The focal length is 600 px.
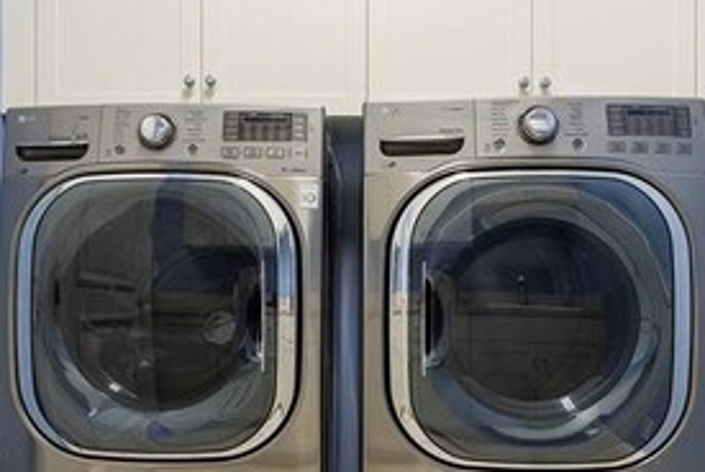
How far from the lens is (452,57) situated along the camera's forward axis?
154 cm

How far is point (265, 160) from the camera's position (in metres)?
1.12

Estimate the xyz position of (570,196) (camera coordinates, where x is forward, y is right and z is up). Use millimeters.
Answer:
(1094, 387, 61)

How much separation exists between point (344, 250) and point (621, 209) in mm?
841

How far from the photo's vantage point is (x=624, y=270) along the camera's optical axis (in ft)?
3.56

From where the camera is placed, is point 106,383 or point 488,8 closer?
point 106,383

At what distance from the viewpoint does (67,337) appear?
1.09 meters

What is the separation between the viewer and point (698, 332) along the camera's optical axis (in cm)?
104

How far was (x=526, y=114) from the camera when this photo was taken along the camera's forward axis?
1119 millimetres

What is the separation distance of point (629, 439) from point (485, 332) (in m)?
0.31

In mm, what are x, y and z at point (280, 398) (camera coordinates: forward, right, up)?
(1042, -129, -297)

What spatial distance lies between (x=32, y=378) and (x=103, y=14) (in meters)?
0.90

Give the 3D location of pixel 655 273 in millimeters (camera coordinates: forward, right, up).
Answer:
(1067, 532, -74)

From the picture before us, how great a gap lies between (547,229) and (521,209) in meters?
0.07

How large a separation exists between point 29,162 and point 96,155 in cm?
12

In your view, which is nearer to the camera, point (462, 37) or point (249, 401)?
point (249, 401)

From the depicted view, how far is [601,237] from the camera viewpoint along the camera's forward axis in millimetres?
1092

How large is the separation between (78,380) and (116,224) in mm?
300

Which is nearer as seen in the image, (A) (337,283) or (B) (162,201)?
(B) (162,201)

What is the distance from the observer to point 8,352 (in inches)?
41.8

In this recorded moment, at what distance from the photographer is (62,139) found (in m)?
1.14
